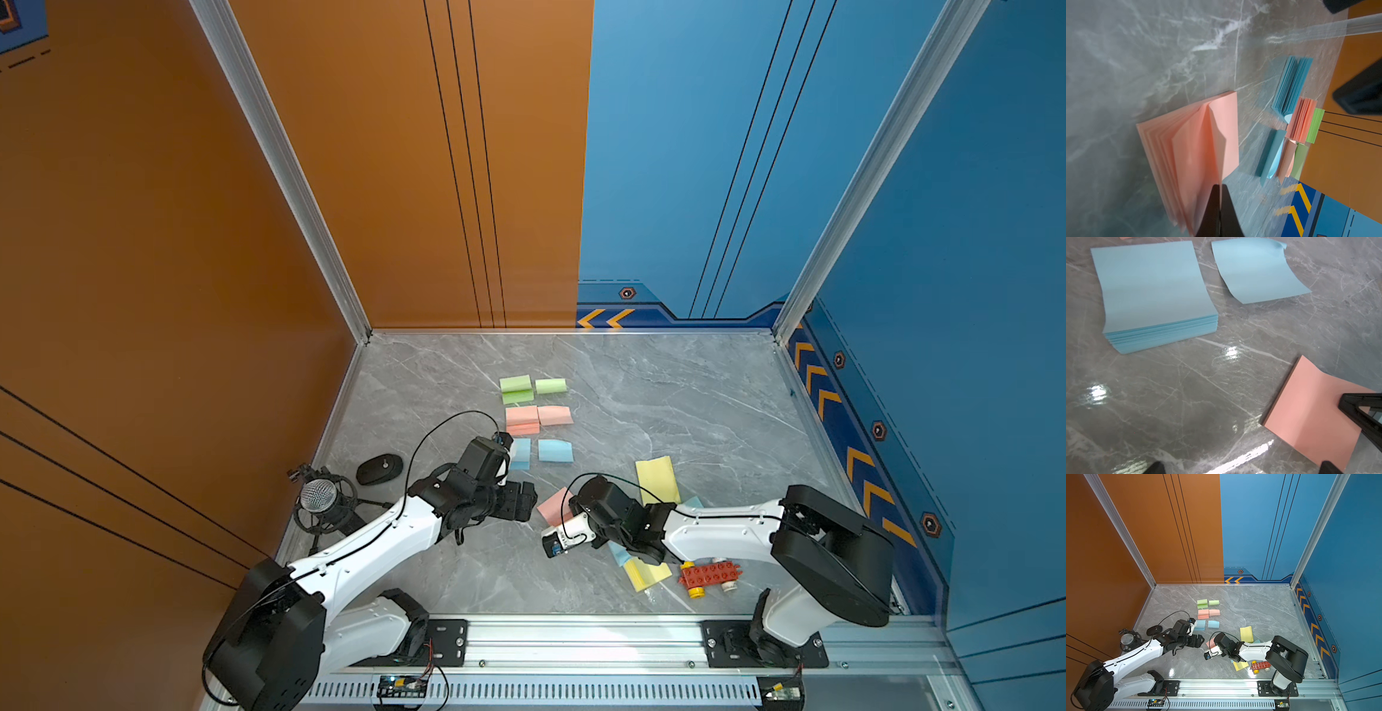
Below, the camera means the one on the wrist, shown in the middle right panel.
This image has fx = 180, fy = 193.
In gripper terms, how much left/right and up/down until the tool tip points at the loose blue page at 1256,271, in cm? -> Right by 1.3 cm, then up by 9.2 cm
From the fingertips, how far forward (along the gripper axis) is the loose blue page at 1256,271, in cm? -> Approximately 13.5 cm
